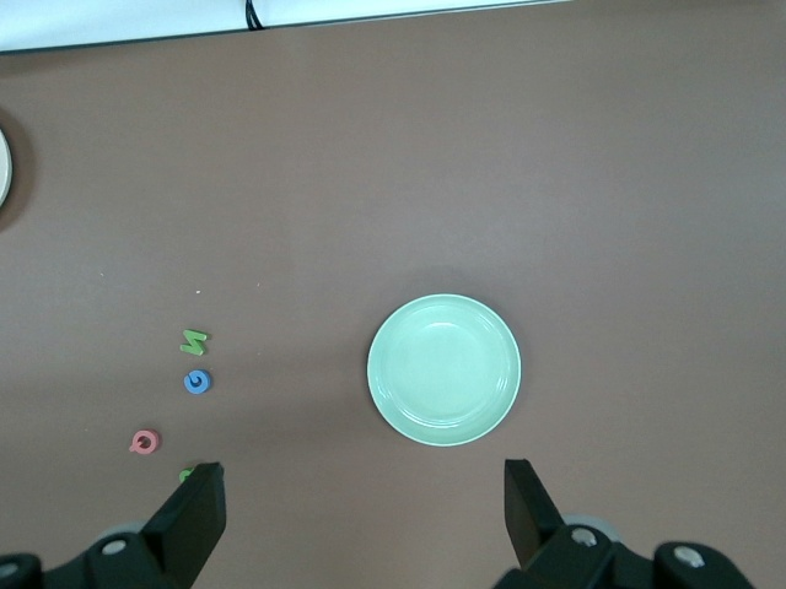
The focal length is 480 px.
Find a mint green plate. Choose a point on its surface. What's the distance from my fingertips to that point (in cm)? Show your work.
Where the fingertips would meet: at (364, 469), depth ≈ 16.4 cm
Mint green plate: at (442, 369), depth ≈ 63.2 cm
Forward = object depth - fingertip depth = 63.2 - 16.4 = 46.8 cm
Right of the fingertips ≈ 7.3 cm
Down from the fingertips ≈ 3.8 cm
Distance = sqrt(forward^2 + right^2 + down^2) = sqrt(46.8^2 + 7.3^2 + 3.8^2) = 47.5 cm
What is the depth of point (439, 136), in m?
0.624
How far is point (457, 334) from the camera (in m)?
0.630
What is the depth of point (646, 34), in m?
0.615
